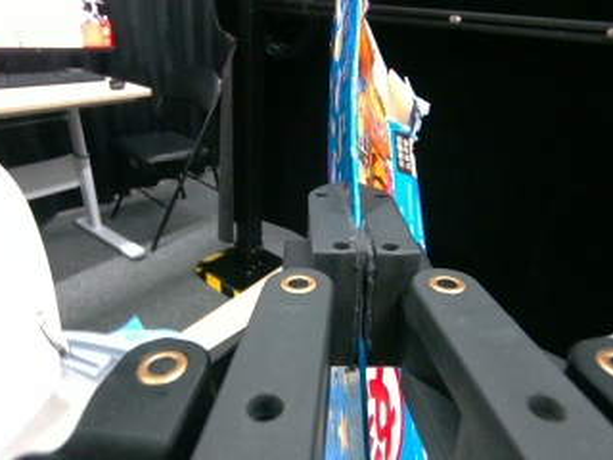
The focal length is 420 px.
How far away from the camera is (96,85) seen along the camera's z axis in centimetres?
162.6

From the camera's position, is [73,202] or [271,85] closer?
[271,85]

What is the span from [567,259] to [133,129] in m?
2.132

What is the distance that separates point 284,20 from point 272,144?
0.425 metres

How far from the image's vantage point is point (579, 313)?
1.032m

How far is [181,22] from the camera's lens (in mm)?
2271

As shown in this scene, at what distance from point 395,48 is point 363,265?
45.59 inches

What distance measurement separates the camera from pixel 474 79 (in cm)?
101.9

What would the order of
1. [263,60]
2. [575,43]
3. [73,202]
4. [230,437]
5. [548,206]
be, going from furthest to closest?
[73,202] > [263,60] > [548,206] > [575,43] > [230,437]

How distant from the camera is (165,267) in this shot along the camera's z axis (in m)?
1.864

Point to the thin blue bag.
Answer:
[372,135]

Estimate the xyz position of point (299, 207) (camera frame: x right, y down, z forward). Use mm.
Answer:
(-25, -85, 1608)

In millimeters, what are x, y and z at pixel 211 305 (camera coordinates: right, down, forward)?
(-375, 300, 1659)

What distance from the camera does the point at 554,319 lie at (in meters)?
1.077

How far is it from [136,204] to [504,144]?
1.978 m

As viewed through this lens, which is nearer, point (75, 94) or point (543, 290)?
point (543, 290)

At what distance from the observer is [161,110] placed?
2265 mm

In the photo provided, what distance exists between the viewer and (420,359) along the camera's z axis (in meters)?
0.081
